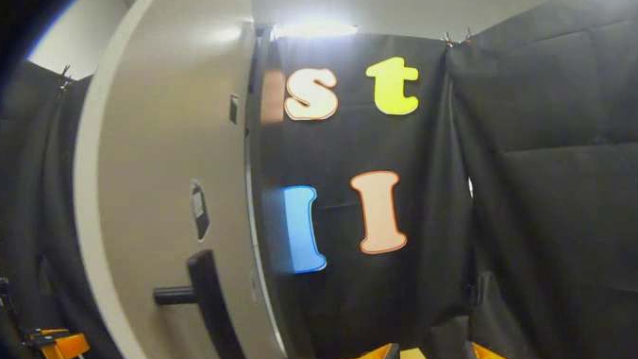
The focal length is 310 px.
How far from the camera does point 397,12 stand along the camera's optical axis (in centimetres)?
120.3

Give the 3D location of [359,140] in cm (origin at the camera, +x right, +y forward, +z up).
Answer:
(13.3, 103.7, 15.3)

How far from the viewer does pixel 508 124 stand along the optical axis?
2.414 feet

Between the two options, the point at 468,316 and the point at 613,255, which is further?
the point at 468,316

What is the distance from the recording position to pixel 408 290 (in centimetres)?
100.4

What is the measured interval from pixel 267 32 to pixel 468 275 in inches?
40.75

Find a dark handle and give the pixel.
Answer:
(205, 299)

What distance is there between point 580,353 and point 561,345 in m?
0.076

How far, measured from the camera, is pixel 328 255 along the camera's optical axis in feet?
3.175

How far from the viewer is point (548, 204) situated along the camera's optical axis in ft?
1.888

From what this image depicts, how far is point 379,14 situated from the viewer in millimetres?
1206

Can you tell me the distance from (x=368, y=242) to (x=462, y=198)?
1.224 feet

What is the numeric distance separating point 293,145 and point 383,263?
54.6cm

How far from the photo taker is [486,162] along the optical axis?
0.842 metres

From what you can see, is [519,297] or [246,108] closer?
[246,108]

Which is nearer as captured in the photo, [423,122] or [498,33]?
[498,33]

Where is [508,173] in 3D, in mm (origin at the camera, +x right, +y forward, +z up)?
(522, 727, 33)

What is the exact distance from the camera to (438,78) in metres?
1.082
